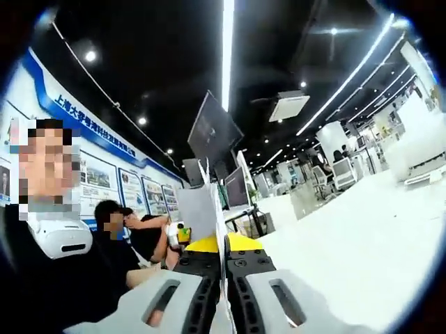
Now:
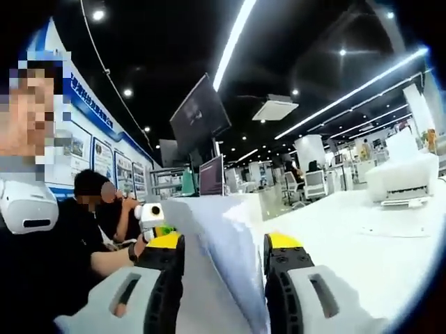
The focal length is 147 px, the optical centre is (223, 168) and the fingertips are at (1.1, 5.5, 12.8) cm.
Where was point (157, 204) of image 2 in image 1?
[181, 222]
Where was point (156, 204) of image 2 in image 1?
[181, 222]
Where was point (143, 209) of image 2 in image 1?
[170, 227]
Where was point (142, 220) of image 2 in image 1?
[170, 237]
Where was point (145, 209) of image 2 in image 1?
[172, 227]
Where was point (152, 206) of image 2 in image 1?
[177, 223]
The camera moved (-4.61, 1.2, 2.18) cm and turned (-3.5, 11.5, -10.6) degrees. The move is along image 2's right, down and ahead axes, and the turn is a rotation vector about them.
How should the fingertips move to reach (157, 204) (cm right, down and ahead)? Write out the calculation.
Same point in image 1: (181, 222)
Lens distortion: too large to triangulate
Estimated depth ≈ 32.6 cm
Right of the camera ≈ -16.2 cm
Down from the camera ≈ 8.8 cm
Offset = (right, down, depth) - fingertips = (-16.2, 8.8, 32.6) - (1.1, 5.5, 12.8) = (-17.3, 3.3, 19.8) cm
Would closing now pinch that exact spot? no
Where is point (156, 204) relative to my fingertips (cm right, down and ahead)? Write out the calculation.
Same point in image 1: (181, 222)
Lens distortion: too large to triangulate
Estimated depth ≈ 32.6 cm
Right of the camera ≈ -16.4 cm
Down from the camera ≈ 8.8 cm
Offset = (right, down, depth) - fingertips = (-16.4, 8.8, 32.6) - (1.1, 5.5, 12.8) = (-17.5, 3.3, 19.8) cm
Would closing now pinch that exact spot? no
